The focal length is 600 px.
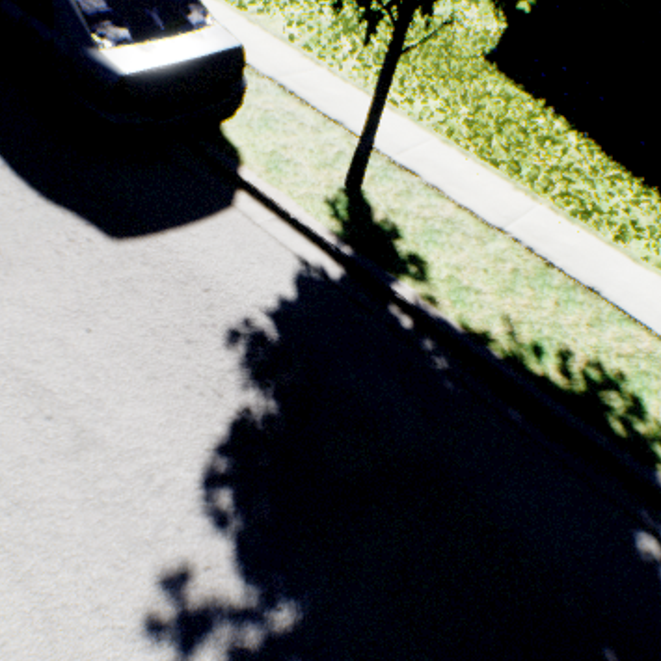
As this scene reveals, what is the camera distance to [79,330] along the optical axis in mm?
4807

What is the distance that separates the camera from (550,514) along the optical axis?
4781 millimetres

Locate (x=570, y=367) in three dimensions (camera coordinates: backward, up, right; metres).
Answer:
(-5.92, -0.37, 2.36)

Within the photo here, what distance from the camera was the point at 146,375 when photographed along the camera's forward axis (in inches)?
184

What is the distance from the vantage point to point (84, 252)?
5.44 m

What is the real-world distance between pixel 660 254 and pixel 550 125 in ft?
10.3

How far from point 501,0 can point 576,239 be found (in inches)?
125

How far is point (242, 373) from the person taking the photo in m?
4.95

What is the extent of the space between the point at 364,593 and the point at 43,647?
76.3 inches

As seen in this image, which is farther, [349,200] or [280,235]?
[349,200]

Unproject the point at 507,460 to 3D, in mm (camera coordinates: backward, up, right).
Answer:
(-5048, -1104, 1489)

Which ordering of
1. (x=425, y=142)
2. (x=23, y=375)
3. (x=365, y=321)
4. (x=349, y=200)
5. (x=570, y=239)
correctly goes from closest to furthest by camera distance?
(x=23, y=375) → (x=365, y=321) → (x=349, y=200) → (x=570, y=239) → (x=425, y=142)

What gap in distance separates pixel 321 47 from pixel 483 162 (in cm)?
354

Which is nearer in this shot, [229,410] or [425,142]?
[229,410]

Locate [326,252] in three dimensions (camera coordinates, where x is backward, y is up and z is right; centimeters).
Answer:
(-639, 83, -5)

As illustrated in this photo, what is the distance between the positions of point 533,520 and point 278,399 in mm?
2234

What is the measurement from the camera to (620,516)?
4.96m

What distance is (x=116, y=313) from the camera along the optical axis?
503 cm

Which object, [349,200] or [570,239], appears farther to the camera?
[570,239]

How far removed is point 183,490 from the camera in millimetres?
4099

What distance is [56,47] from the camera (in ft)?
19.3

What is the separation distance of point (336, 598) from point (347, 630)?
201 millimetres

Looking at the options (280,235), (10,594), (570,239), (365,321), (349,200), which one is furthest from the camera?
(570,239)
